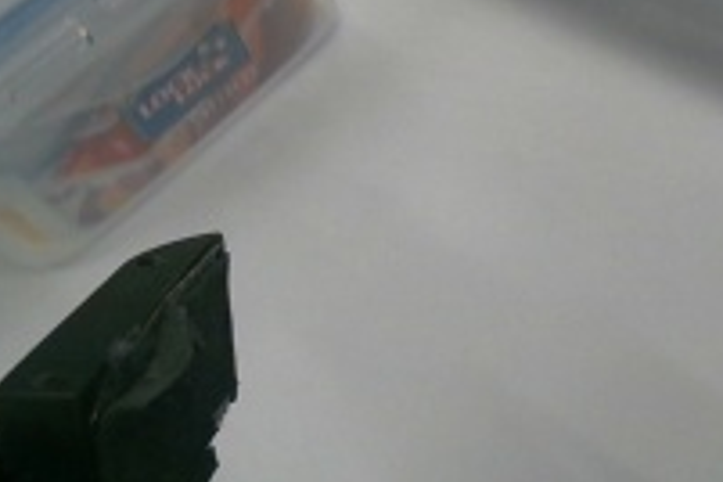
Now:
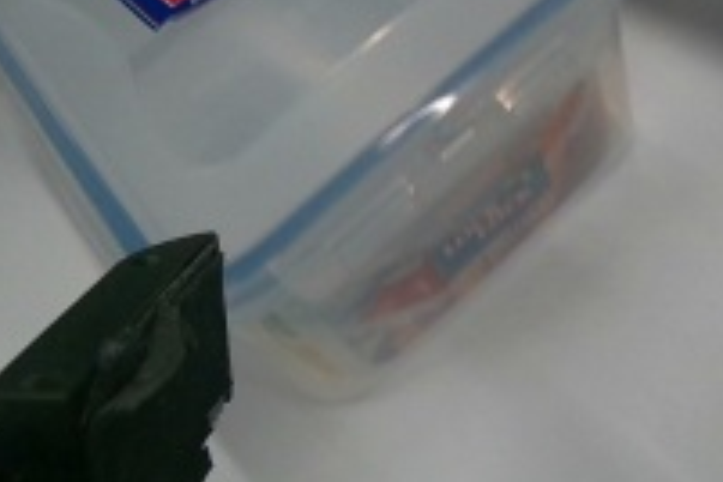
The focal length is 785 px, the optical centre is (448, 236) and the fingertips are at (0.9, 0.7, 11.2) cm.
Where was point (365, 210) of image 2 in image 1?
[33, 48]
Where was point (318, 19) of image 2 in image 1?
out of view
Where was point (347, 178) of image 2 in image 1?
[14, 18]
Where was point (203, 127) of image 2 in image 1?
out of view
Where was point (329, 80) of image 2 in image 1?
out of view
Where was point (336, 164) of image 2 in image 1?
[3, 6]
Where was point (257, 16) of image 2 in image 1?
out of view
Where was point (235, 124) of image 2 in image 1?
out of view
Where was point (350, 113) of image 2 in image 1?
out of view
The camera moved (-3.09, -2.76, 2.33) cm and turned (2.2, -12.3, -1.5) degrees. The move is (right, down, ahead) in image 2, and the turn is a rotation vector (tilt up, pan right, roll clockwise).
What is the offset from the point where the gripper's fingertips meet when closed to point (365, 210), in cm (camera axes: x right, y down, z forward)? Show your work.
In image 1: (33, 48)
Lens distortion: small
With the camera's turn undone = (33, 48) rotated by (-2.2, 12.3, 1.5) degrees = (236, 86)
Shift in x = 236 − 365 = -129 px
Pixels from centre = 236 − 448 = -212 px
Depth = (focal length × move right − pixels from centre × move ahead) / shift = (785 × (-3.09) − (-212) × 2.33) / (-129) = (-2425.65 − (-493.96)) / (-129) = -1931.69 / (-129) = 15.0 cm
Right of the camera = (x − centre x) × depth / focal length = (365 − 448) × 15.0 / 785 = -1.6 cm
Down from the camera = (y − centre y) × depth / focal length = (210 − 236) × 15.0 / 785 = -0.5 cm
From the fingertips = (right, down, depth) − fingertips = (-1.6, -0.5, 15.0) − (0.9, 0.7, 11.2) = (-2.5, -1.2, 3.8) cm
Between the fingers? no
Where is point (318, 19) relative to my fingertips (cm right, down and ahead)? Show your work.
In image 1: out of view, so can't triangulate
Depth ≈ 17.0 cm
Right of the camera = (x − centre x) × depth / focal length = (318 − 448) × 17.0 / 785 = -2.8 cm
Down from the camera = (y − centre y) × depth / focal length = (19 − 236) × 17.0 / 785 = -4.7 cm
From the fingertips = (right, down, depth) − fingertips = (-2.8, -4.7, 17.0) − (0.9, 0.7, 11.2) = (-3.7, -5.4, 5.8) cm
Between the fingers? no
